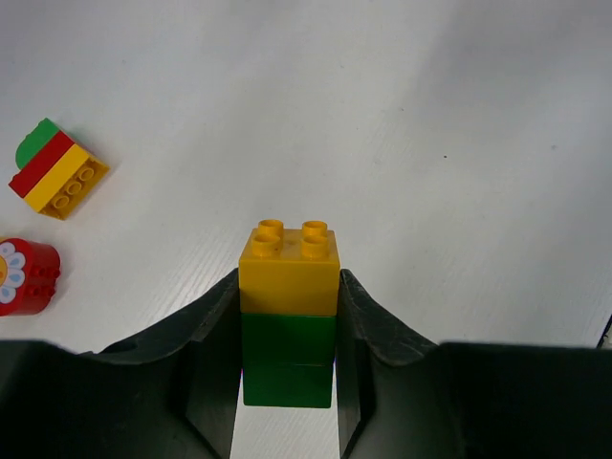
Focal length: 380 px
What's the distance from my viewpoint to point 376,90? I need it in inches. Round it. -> 13
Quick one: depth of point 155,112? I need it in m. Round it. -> 0.35
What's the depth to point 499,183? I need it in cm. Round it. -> 31
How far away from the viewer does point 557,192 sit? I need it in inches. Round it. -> 12
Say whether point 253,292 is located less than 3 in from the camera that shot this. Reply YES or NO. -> NO
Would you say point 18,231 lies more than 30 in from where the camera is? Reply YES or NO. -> NO
